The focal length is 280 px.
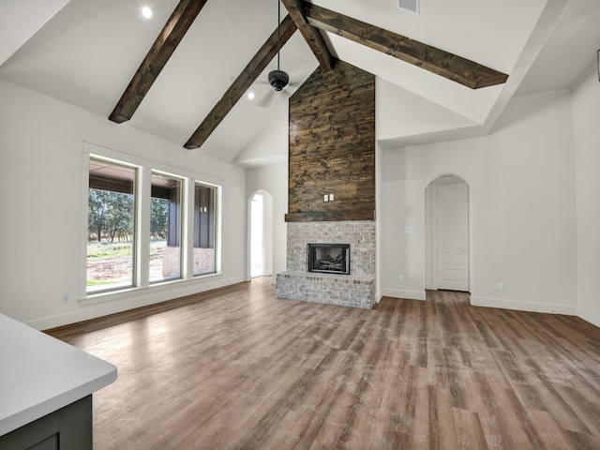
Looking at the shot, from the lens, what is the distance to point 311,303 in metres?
5.04

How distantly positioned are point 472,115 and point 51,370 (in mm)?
5343

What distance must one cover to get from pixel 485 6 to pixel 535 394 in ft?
11.2

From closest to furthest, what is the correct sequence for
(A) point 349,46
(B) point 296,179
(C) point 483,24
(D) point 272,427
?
(D) point 272,427
(C) point 483,24
(A) point 349,46
(B) point 296,179

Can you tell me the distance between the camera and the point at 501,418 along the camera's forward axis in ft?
6.38

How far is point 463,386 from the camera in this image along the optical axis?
7.65 ft

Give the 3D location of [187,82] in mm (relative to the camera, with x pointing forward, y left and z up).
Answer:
(4582, 1853, 2349)

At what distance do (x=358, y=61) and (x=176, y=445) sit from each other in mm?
5709

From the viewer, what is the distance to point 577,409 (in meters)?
2.05

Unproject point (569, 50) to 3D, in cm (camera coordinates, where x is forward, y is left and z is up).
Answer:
(332, -323, 210)

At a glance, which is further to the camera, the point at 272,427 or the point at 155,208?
the point at 155,208

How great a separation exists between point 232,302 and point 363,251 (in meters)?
2.59

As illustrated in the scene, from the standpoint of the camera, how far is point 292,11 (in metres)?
3.89

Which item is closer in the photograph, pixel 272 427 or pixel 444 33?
pixel 272 427

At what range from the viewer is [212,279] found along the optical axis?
6.31m

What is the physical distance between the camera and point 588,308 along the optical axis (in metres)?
3.96

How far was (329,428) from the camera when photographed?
183cm

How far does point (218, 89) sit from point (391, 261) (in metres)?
4.62

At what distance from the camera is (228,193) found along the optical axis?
679 cm

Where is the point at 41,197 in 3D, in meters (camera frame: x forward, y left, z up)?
(3.60, 3.36, 0.36)

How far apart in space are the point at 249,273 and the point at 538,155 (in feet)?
21.0

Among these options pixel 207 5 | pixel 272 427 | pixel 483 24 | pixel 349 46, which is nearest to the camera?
pixel 272 427

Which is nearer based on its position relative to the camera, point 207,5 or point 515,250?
point 207,5
